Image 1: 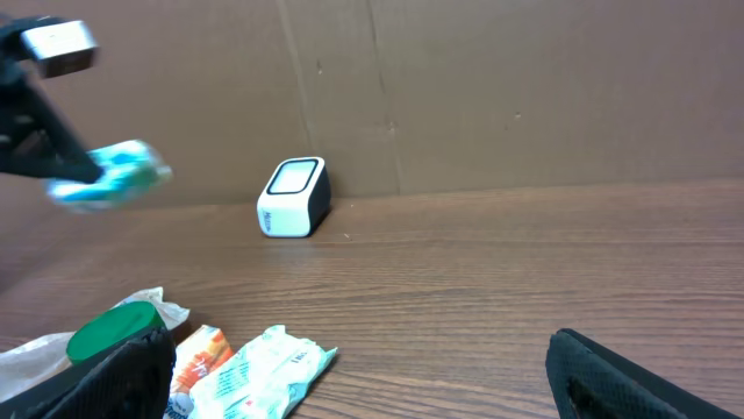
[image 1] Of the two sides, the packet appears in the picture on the left.
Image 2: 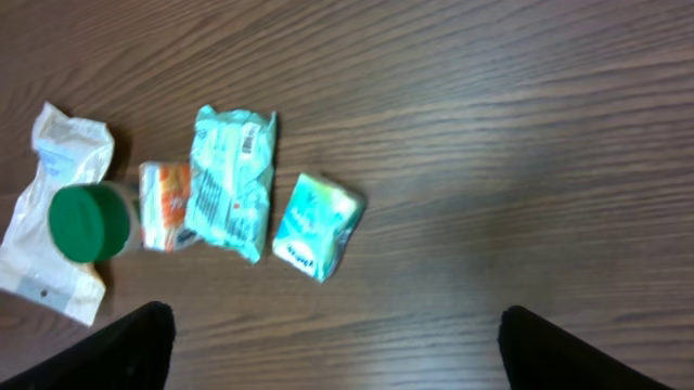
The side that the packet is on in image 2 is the left.
